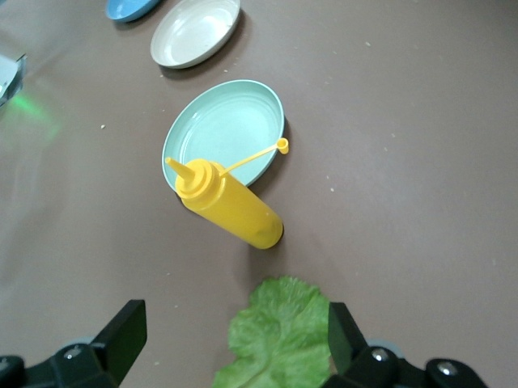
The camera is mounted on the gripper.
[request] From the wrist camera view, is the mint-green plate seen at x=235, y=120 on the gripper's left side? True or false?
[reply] true
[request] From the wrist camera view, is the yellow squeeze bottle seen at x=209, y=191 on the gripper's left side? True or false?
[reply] true
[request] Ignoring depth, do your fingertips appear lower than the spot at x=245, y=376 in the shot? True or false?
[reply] false
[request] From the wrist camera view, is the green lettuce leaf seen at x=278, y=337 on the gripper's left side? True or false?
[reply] false
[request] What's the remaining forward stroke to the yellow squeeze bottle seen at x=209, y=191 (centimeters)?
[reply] 9.6 centimeters
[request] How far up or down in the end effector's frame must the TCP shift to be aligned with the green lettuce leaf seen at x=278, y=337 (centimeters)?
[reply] down 10.2 centimeters
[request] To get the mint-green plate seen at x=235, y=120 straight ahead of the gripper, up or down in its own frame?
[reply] up
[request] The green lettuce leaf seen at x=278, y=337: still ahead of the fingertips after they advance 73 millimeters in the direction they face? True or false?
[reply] true
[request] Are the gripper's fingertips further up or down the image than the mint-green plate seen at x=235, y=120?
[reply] down
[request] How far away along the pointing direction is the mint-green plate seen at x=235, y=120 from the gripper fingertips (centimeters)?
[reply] 32.8 centimeters
